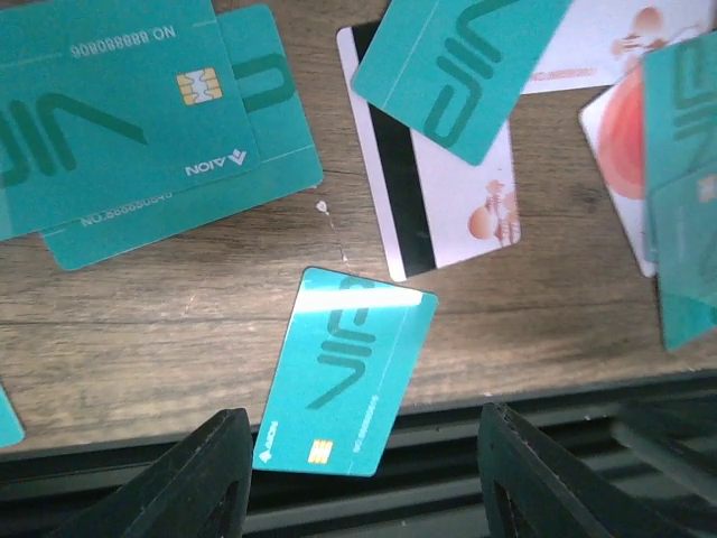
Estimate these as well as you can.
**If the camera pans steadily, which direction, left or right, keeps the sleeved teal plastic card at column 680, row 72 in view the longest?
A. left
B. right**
B

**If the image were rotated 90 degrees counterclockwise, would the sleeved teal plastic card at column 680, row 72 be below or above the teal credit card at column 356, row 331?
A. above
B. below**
A

